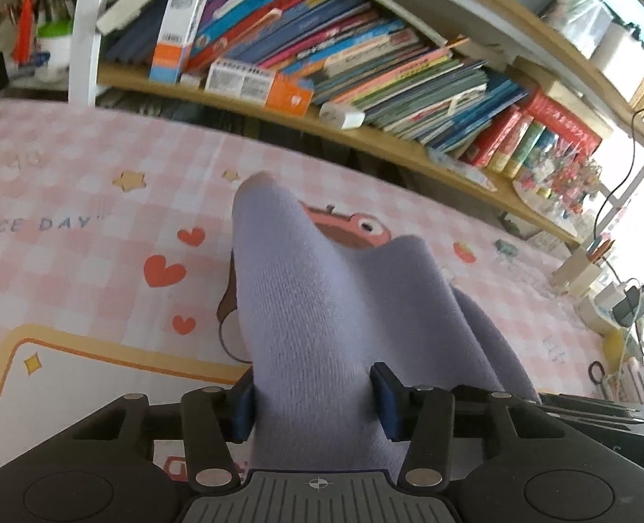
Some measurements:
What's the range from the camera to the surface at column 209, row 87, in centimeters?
Roughly 42.3 cm from the viewpoint.
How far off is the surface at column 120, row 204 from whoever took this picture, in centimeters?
I'd say 28.5 cm.
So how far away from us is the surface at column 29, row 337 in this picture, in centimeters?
It's about 17.2 cm away.
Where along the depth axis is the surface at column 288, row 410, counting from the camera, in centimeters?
Around 10.5 cm.
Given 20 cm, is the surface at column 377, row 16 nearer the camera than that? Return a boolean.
False
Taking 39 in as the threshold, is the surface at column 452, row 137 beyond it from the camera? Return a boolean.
False
